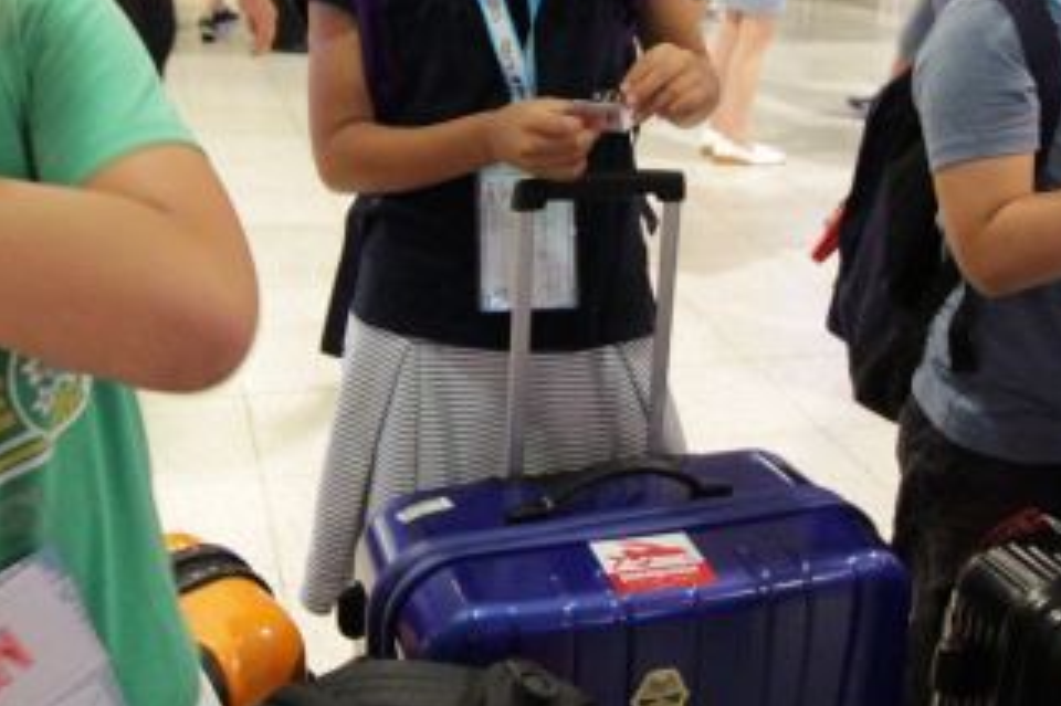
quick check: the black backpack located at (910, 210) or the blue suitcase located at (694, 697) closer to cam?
The blue suitcase is nearer.
